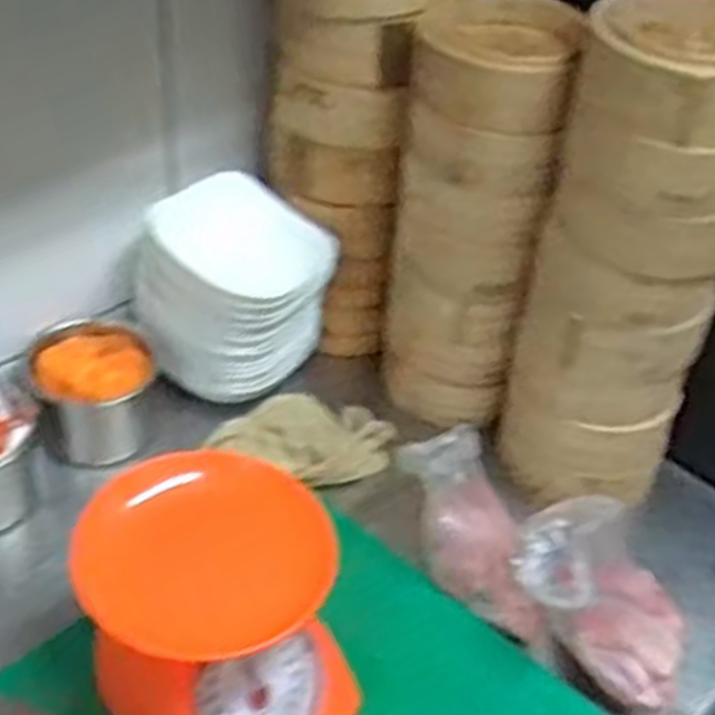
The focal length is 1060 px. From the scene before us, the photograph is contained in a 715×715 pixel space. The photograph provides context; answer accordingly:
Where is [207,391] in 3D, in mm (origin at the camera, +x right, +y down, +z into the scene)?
(-155, 35, 1086)

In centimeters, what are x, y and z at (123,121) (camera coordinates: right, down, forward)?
(-22.3, -22.5, 100.8)

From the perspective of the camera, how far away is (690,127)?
0.78 meters

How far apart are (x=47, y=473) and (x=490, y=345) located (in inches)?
17.90

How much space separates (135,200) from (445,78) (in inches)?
14.01

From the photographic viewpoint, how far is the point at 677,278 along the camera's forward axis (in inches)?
34.23

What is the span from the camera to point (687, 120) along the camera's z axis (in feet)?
2.54

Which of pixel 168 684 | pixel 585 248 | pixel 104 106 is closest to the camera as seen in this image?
pixel 168 684

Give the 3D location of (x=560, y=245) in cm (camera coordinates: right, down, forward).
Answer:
(17.0, -9.4, 90.0)

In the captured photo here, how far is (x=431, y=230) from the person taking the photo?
100.9cm

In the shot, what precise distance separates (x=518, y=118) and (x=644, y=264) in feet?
0.51

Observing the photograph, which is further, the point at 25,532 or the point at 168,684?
the point at 25,532

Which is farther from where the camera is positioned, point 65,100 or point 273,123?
point 273,123

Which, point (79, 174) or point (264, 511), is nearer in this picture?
point (264, 511)

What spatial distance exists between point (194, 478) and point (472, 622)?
310 mm

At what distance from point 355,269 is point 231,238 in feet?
0.48

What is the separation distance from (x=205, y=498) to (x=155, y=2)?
0.49 metres

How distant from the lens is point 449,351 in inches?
42.23

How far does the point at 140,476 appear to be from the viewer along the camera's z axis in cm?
73.7

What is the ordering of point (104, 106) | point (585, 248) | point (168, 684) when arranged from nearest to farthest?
1. point (168, 684)
2. point (585, 248)
3. point (104, 106)

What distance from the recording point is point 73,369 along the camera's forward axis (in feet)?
3.28

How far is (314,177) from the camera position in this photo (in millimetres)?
1072

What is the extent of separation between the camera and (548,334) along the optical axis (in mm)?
961
